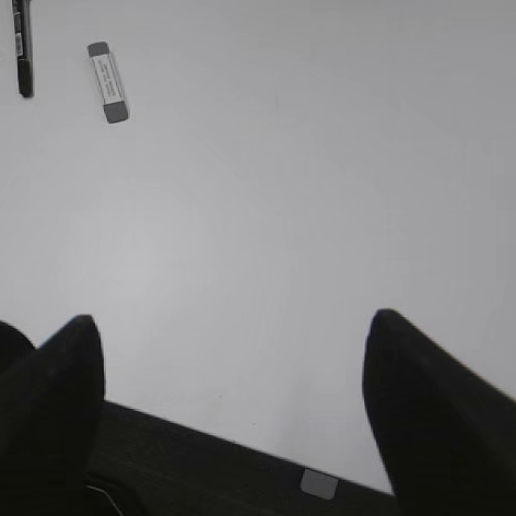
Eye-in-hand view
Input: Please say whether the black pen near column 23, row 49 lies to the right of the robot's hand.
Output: no
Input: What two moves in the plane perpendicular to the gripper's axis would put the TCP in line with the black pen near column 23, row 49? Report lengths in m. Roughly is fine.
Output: 0.15 meters to the left, then 0.04 meters up
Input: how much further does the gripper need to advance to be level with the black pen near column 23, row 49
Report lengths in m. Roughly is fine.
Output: 0.32 meters
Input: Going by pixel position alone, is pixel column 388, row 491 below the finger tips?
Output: yes
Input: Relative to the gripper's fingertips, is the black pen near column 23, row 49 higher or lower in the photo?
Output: higher
